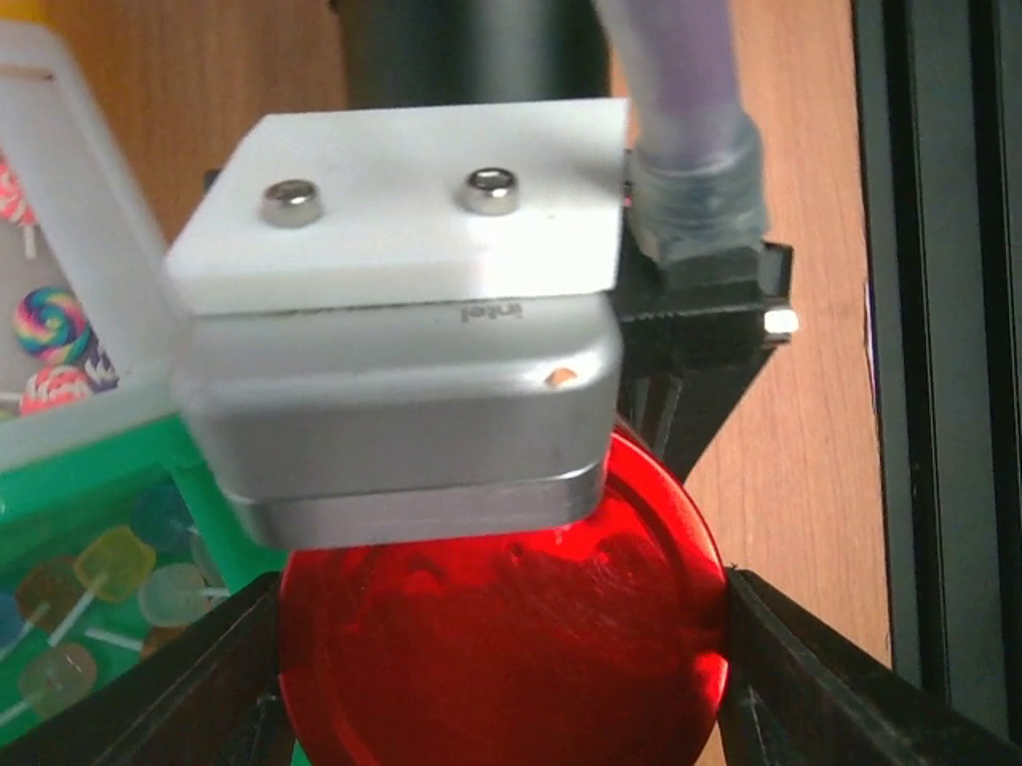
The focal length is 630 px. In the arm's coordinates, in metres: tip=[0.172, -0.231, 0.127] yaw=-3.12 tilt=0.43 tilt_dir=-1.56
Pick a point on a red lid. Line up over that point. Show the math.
Red lid: at (566, 645)
Going straight down, the gripper lands at: (509, 611)
Error right in the image ≈ 0.007 m
Error up in the image ≈ -0.001 m
Image right, in the arm's axes = (cos(yaw), sin(yaw)) = (cos(-3.12), sin(-3.12)) = (-1.000, -0.022)
Image up, in the arm's axes = (-sin(yaw), cos(yaw)) = (0.022, -1.000)
Move = error right * image right + error up * image up = 0.007 * (-1.000, -0.022) + (-0.001) * (0.022, -1.000) = (-0.007, 0.001) m
Target = tip + move = (0.172, -0.231) + (-0.007, 0.001) = (0.165, -0.230) m
Distance to move = sqrt((-0.007)^2 + 0.001^2) = 0.007 m
Lined up already (within 0.02 m)? 0.007 < 0.02, so yes
